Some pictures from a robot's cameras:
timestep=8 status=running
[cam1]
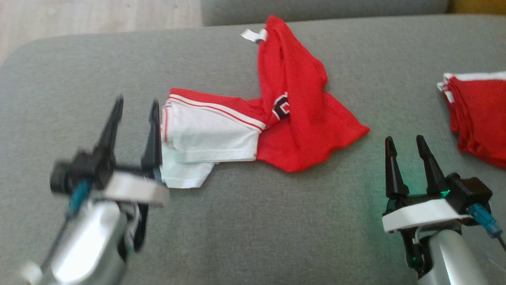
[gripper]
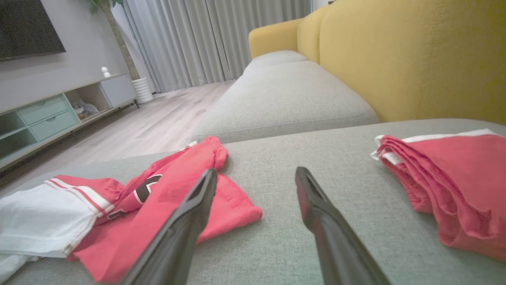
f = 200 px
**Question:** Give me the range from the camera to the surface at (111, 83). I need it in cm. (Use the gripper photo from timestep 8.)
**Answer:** 229.7 centimetres

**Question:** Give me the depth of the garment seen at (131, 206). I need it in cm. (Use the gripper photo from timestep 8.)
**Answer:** 23.0 centimetres

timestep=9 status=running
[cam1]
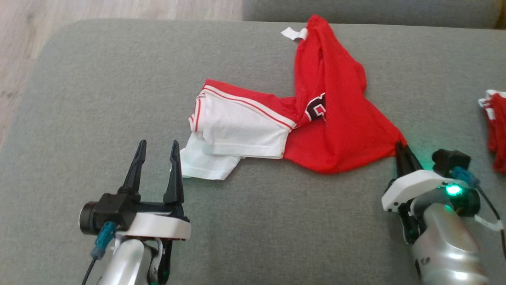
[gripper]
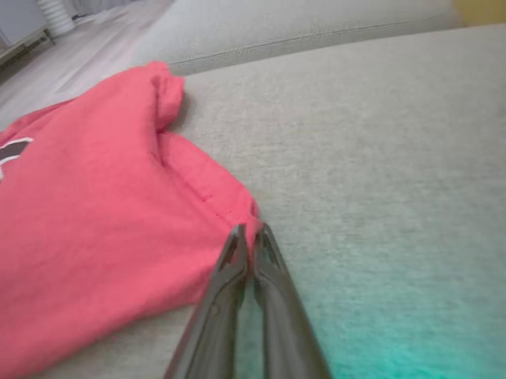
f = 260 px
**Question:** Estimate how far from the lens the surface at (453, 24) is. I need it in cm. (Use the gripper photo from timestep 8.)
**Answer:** 35.3 centimetres

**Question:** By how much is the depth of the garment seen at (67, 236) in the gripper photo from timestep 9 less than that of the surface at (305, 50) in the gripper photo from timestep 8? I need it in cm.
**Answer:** 167.0 centimetres

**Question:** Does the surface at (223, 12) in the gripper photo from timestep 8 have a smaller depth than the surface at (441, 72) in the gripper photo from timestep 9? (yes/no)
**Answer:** no

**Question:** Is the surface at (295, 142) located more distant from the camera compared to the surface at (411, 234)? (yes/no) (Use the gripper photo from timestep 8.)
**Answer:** yes

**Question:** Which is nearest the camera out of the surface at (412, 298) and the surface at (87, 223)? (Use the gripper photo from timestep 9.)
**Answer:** the surface at (412, 298)

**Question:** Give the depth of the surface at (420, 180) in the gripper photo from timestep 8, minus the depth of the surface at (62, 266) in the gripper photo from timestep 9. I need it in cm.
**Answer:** 7.0 centimetres

